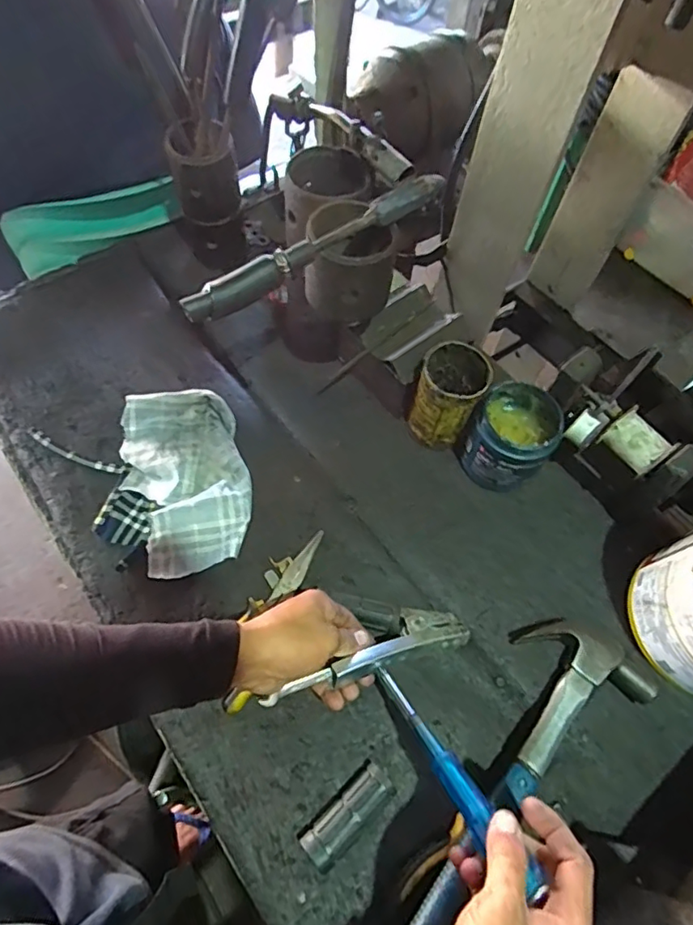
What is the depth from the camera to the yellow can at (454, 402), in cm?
63.6
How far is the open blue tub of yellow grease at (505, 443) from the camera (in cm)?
62.1
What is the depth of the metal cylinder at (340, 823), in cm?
46.8
